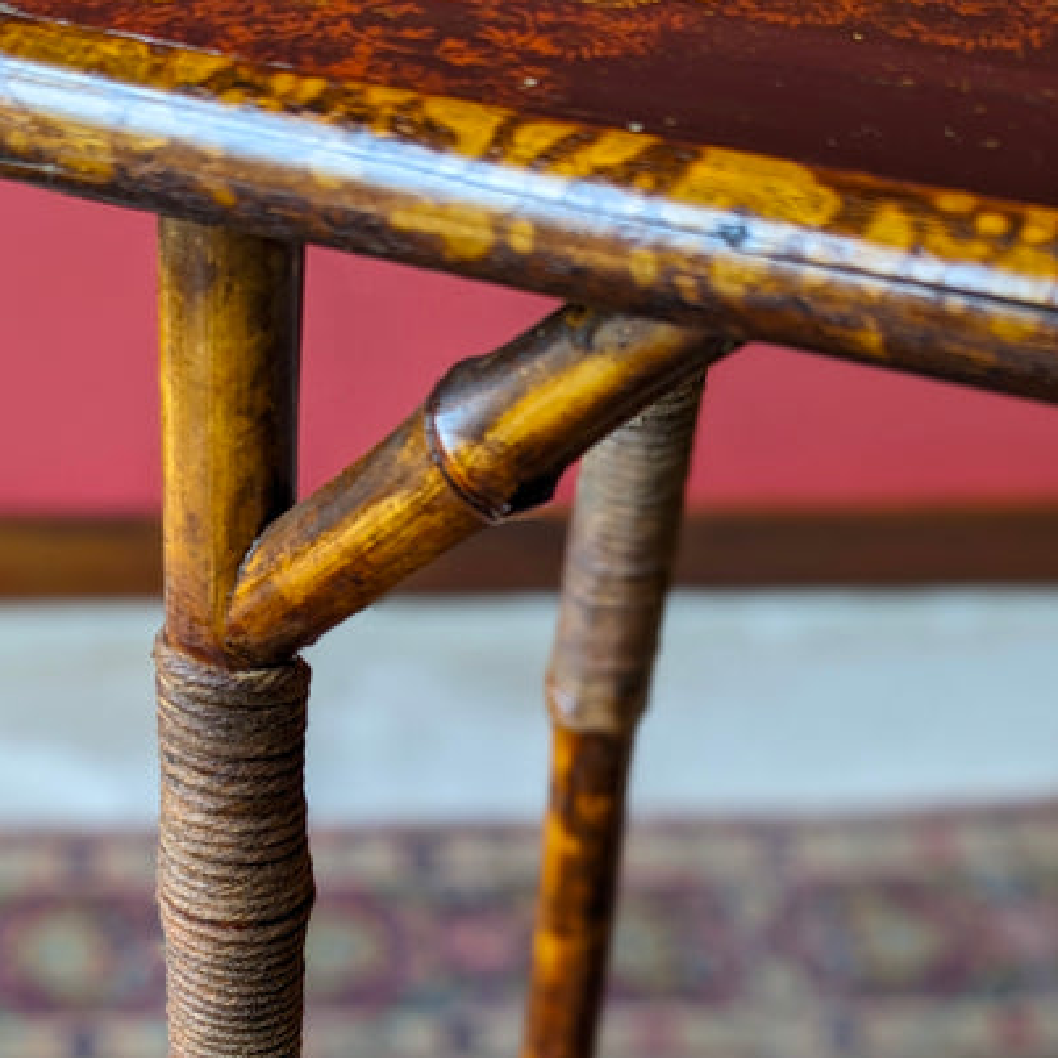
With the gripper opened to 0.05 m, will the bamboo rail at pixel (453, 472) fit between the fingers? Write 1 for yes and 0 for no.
1
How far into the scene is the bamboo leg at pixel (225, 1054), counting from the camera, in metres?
I'd say 1.038 m.
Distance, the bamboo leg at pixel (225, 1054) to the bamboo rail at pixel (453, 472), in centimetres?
Roughly 22.0 cm in a straight line.
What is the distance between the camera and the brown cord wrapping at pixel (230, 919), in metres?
1.006 m.
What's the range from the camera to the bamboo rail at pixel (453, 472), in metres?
About 0.889 m from the camera.
